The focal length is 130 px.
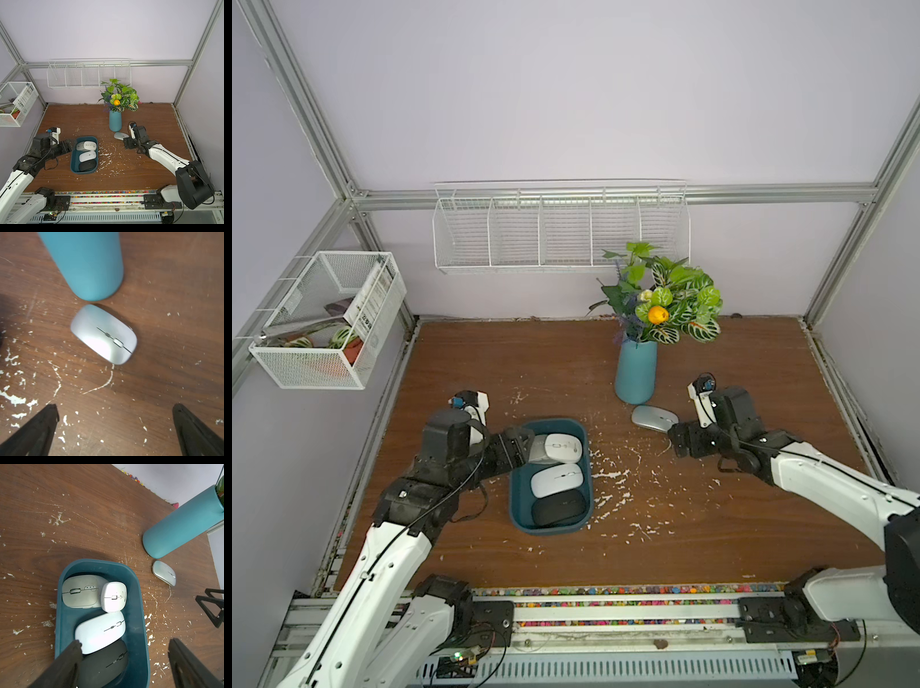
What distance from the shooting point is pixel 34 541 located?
10.15 inches

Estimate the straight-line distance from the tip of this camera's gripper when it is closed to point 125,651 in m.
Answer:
0.204

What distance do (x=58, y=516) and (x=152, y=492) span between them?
1.391 feet

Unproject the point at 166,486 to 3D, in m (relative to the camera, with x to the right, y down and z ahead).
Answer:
(0.236, -0.362, 0.520)

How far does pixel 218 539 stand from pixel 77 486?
790 mm

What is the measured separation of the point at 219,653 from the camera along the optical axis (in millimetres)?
473

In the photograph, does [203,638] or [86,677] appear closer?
[86,677]

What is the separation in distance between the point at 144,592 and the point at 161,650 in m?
0.156

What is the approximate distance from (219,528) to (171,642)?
899 mm

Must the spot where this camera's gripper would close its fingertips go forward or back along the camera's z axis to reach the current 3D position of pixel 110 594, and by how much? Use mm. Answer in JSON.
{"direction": "forward", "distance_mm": 140}

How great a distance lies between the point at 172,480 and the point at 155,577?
1.327ft

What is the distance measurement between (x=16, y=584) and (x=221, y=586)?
0.859m

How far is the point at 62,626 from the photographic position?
24.0cm

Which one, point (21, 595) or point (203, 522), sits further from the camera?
point (203, 522)

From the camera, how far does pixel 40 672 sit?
216mm

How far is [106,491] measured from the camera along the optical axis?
1.261ft

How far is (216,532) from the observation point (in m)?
0.696

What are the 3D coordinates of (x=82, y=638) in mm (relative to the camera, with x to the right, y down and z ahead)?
(-52, 105, 232)

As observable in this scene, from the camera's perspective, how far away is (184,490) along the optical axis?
53.3 centimetres

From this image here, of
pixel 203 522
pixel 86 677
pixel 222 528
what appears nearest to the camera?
pixel 86 677

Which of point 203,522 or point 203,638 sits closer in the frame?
point 203,522

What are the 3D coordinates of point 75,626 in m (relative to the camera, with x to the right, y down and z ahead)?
(-0.069, 0.092, 0.253)

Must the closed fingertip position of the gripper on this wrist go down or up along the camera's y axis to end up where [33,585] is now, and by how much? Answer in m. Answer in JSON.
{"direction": "up", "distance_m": 0.033}

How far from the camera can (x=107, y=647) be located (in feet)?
0.827

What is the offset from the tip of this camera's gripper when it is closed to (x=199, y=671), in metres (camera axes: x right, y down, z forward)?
(0.033, -0.007, -0.039)

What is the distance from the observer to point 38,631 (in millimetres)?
227

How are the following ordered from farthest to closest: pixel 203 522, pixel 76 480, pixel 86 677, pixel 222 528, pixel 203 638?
1. pixel 222 528
2. pixel 203 638
3. pixel 76 480
4. pixel 203 522
5. pixel 86 677
